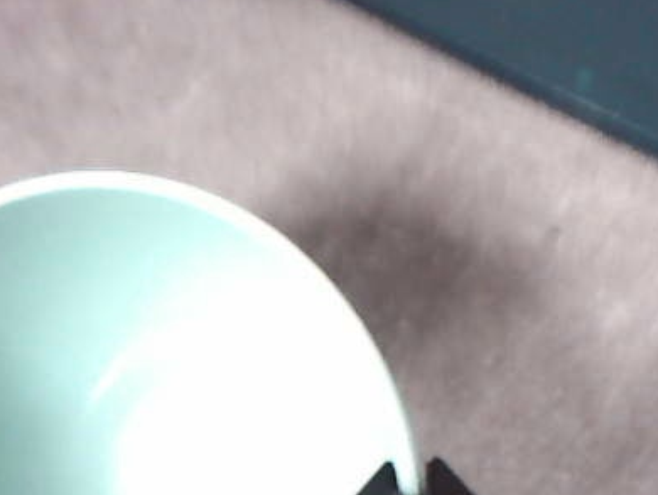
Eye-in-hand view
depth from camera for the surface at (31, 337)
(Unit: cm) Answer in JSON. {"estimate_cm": 16.8}
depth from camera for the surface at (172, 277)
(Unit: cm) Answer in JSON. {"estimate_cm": 16.1}
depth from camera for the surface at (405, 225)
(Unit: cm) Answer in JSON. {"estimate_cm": 19.8}
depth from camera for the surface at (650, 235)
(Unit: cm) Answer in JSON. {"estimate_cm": 17.9}
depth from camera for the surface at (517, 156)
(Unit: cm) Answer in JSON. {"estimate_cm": 19.4}
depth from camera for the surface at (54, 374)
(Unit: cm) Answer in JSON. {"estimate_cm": 17.5}
